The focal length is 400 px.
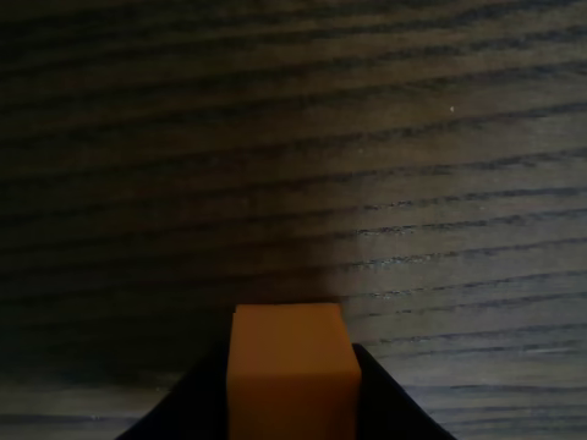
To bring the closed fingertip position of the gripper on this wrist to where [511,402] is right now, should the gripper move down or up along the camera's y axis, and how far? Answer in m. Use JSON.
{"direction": "down", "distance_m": 0.018}

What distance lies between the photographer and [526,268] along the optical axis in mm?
101

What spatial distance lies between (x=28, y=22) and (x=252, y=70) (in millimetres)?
44

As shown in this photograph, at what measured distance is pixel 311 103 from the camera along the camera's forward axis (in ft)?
0.28

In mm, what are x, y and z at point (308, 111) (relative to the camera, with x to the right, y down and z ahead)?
(3, -23, 85)

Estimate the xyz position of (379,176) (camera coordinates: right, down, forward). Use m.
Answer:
(0.019, -0.010, 0.090)

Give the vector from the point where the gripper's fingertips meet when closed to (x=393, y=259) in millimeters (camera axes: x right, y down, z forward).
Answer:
(26, -26, 0)

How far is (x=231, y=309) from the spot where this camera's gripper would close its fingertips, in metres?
0.02

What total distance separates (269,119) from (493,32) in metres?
0.05

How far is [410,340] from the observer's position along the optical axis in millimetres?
104

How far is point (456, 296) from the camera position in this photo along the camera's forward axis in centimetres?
10.1

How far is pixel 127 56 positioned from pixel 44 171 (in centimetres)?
3.1

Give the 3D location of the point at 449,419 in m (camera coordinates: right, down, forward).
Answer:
(0.045, 0.058, 0.115)

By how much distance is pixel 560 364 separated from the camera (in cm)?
11.5

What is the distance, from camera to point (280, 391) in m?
0.07

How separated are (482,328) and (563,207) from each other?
3.6cm

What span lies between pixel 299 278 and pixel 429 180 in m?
0.04

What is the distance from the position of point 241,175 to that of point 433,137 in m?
0.04

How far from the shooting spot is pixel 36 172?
0.08m

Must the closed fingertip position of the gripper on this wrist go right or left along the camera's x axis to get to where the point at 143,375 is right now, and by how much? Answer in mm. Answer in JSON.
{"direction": "left", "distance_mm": 37}

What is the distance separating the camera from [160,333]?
98 mm

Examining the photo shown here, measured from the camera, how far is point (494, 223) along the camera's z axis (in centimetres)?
9.6
